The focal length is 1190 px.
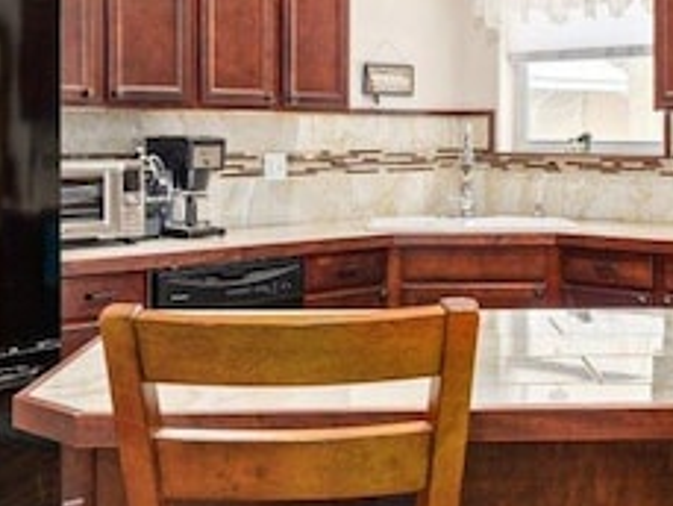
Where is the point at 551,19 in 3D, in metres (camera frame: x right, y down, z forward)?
(0.99, -1.08, 5.36)

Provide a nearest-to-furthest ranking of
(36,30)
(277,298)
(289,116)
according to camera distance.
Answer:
(36,30), (277,298), (289,116)

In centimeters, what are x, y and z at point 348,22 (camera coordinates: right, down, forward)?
(5, -96, 490)

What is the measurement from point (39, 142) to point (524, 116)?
2.79 m

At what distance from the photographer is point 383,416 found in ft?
5.25

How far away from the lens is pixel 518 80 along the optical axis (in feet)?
18.5

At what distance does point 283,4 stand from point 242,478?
132 inches

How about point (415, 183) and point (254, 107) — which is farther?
point (415, 183)

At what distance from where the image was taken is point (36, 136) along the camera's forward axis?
136 inches

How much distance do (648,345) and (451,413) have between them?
701mm

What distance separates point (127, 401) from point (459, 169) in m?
4.41

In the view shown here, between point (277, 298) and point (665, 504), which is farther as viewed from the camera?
point (277, 298)

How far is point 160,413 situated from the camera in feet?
4.98

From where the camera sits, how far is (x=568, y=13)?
5.28m

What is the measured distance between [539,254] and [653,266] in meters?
0.49

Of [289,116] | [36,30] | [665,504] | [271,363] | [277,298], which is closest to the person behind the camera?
[271,363]

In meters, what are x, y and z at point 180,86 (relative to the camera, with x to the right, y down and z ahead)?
(-0.55, -0.60, 4.30)

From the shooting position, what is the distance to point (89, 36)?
4.05m

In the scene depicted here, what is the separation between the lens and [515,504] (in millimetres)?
1813

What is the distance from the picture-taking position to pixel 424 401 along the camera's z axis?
64.4 inches

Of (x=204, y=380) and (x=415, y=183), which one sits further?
(x=415, y=183)

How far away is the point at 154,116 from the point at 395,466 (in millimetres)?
3363

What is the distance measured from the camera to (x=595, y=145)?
534cm
